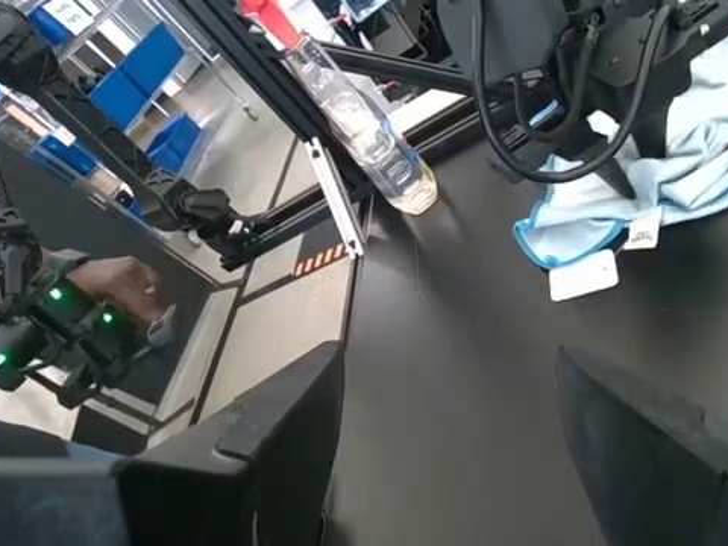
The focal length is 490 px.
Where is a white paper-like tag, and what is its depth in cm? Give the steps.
Location: (590, 275)
Edges: (551, 284), (616, 266)
Apparent size = √((616 − 551)² + (284 − 266)²) = 67 px
Physical size ≈ 5.0 cm
Distance = focal length × physical size / apparent size = 490 × 5.0 / 67 = 36.6 cm
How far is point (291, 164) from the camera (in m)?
3.262
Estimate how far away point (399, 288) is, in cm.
50.1
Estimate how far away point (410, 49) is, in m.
2.720
